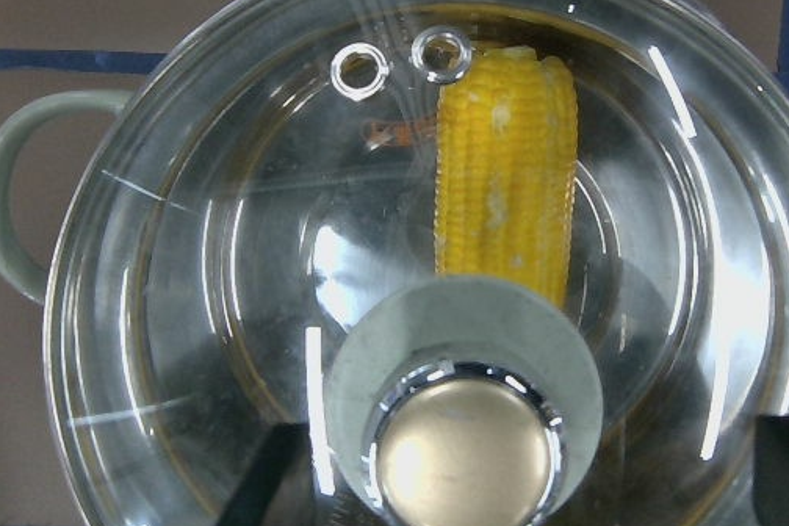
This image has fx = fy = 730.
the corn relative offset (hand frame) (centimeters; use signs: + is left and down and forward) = (+0.1, -6.4, +9.4)
